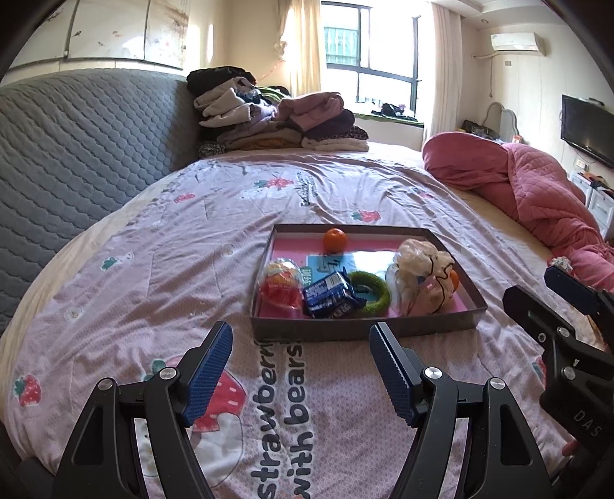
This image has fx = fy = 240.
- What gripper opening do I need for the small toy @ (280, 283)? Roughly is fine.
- About 5 cm
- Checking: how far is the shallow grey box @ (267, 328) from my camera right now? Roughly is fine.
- About 25 cm
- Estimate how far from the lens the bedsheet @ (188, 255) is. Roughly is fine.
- About 38 cm
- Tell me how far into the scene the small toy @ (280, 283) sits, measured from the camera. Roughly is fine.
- About 27 cm
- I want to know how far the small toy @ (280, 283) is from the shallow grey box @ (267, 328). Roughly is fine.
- About 5 cm
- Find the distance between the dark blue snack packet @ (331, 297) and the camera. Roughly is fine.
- About 26 cm
